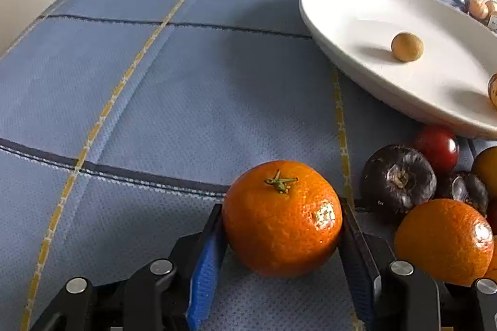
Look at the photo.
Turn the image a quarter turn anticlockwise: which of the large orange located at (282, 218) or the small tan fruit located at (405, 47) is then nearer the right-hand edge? The large orange.
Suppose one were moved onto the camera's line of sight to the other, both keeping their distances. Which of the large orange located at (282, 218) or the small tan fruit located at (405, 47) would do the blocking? The large orange.
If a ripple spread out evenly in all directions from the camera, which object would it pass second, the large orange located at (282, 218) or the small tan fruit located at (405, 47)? The small tan fruit.
